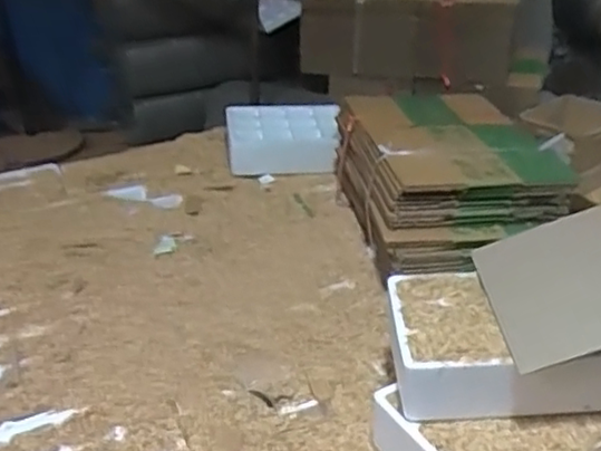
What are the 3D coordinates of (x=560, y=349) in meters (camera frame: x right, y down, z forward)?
(0.251, 0.120, 0.689)

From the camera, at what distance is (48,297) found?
1.059m

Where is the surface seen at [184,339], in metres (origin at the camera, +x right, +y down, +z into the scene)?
(-0.153, 0.151, 0.965)

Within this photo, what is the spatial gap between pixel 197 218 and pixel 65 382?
1.342ft

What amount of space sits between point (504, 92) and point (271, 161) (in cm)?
49.8

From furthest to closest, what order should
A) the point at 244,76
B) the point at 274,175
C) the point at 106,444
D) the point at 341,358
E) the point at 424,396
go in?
the point at 244,76 > the point at 274,175 > the point at 341,358 > the point at 106,444 > the point at 424,396

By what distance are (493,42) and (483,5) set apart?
0.251 ft

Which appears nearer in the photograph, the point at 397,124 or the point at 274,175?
the point at 397,124

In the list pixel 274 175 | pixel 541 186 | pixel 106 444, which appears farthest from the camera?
pixel 274 175

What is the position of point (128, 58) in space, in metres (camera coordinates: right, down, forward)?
(-0.578, -0.562, 2.474)

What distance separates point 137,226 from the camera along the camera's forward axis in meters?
1.223

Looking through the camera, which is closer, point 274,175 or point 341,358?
point 341,358

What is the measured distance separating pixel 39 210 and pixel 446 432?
0.836m

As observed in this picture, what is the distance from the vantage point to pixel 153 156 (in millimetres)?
1414

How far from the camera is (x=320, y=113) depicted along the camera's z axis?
1.429 m

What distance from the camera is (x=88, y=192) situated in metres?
1.323

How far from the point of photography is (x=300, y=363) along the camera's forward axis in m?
0.927

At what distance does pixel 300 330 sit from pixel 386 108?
485mm

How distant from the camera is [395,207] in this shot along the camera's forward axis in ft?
3.371

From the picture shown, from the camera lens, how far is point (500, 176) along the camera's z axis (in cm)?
106.0

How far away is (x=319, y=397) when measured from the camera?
2.917 ft

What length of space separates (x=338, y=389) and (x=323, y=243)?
32.7 centimetres
